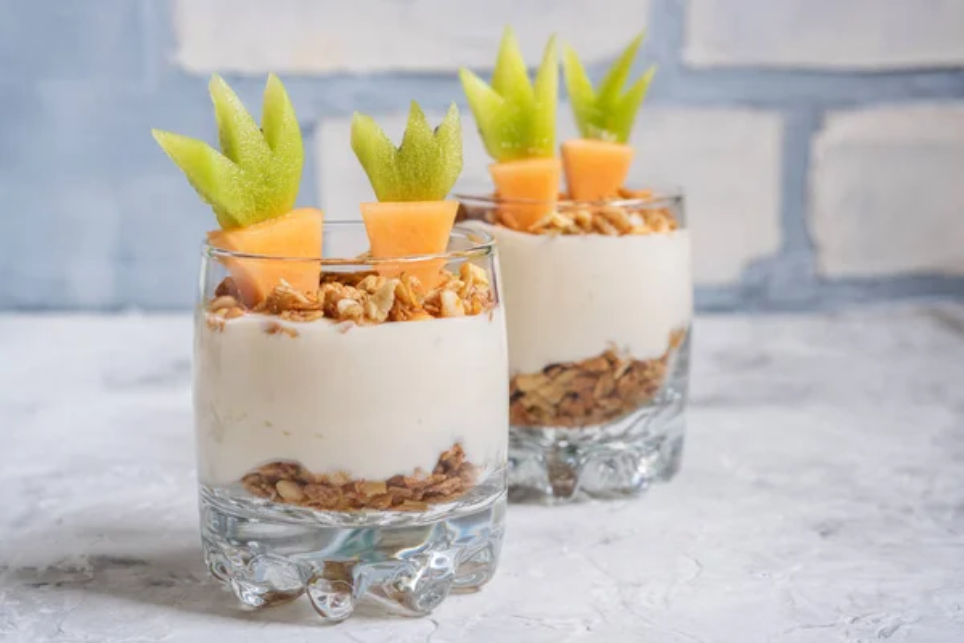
<question>How long is it, the white yogurt located at (349, 394)?</question>
<answer>It's about 77 millimeters long.</answer>
<question>how wide would u say the dessert in glass located at (343, 370) is</question>
<answer>Around 78 millimeters across.</answer>
<question>Determine whether the dessert in glass located at (343, 370) or the fruit garnish on top located at (254, 190) is larger by longest dimension.</question>
<answer>The bigger one is the dessert in glass.</answer>
<question>what depth is the fruit garnish on top located at (254, 190) at</question>
<answer>About 516 millimeters.</answer>
<question>I need the width of the orange melon piece located at (273, 245).</question>
<answer>Somewhere near 24 millimeters.</answer>
